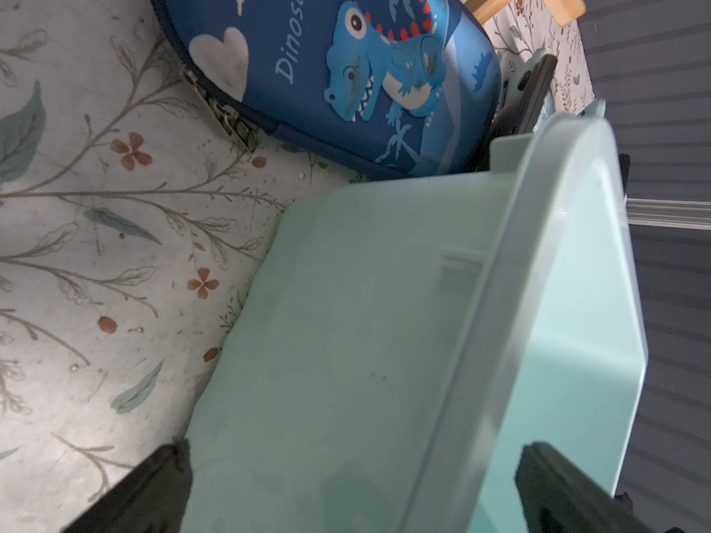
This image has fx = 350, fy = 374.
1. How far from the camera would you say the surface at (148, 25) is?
14.0 centimetres
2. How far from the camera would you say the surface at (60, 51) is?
12.3 centimetres
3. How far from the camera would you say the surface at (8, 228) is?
12.1 centimetres
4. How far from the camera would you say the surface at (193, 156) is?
15.9 centimetres
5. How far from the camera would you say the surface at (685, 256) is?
71.7 centimetres
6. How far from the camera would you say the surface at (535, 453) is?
9.0 centimetres
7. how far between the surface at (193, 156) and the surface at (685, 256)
92.4 centimetres
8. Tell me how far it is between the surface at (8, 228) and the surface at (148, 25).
9.0 centimetres
